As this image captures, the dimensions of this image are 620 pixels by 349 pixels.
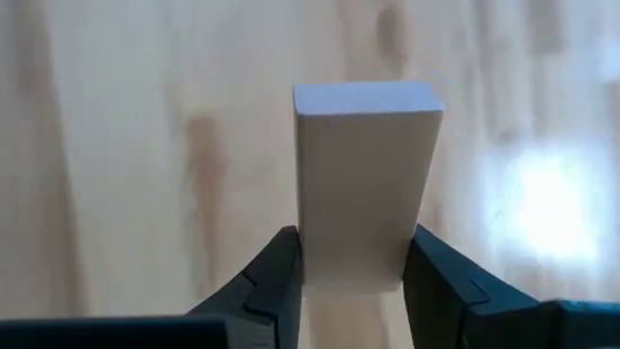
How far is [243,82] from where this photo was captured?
0.552 ft

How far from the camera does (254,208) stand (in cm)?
17.0

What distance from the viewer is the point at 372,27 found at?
0.642ft

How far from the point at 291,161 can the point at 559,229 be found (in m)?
0.21

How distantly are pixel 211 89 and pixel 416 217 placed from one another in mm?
110

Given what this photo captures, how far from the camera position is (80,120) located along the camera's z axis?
0.14 m

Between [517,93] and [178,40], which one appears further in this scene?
[517,93]

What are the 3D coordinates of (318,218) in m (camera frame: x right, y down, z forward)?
(0.002, 0.011, 0.094)

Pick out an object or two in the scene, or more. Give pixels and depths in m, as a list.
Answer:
- plain tan wooden bar block (368,178): 0.087 m

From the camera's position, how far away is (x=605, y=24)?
0.28 meters

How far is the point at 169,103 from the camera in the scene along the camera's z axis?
155 millimetres

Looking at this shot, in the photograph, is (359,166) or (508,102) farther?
(508,102)

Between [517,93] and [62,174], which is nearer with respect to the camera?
[62,174]

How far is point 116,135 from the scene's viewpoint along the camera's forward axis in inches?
5.81

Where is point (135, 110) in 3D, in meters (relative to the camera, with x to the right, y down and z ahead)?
(-0.072, -0.026, 0.150)

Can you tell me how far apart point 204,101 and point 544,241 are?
24.2cm

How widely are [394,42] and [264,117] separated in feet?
0.29

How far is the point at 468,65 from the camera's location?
0.22m
